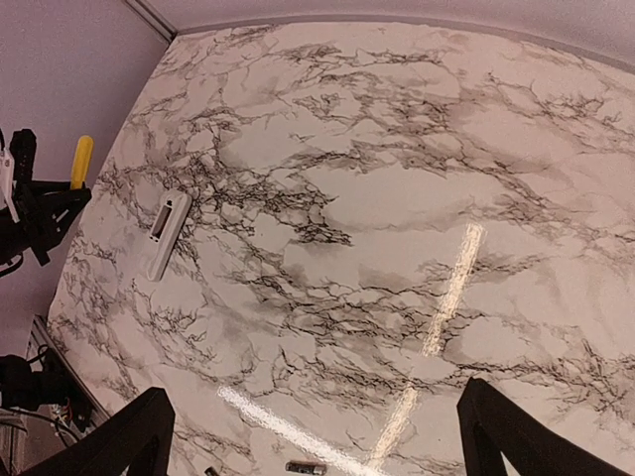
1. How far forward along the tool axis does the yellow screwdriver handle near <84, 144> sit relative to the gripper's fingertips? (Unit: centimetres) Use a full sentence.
In the pointing direction, the distance still to close between the jaws and the yellow screwdriver handle near <84, 144> is 28.3 centimetres.
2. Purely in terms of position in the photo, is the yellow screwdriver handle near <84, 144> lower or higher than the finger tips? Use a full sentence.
The yellow screwdriver handle near <84, 144> is higher in the photo.
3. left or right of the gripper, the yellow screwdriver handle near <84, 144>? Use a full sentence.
Compared with the jaws, the yellow screwdriver handle near <84, 144> is off to the left.
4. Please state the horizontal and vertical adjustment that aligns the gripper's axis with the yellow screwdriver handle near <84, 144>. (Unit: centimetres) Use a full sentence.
The alignment correction needed for the yellow screwdriver handle near <84, 144> in gripper coordinates is 26.4 centimetres left and 3.5 centimetres up.
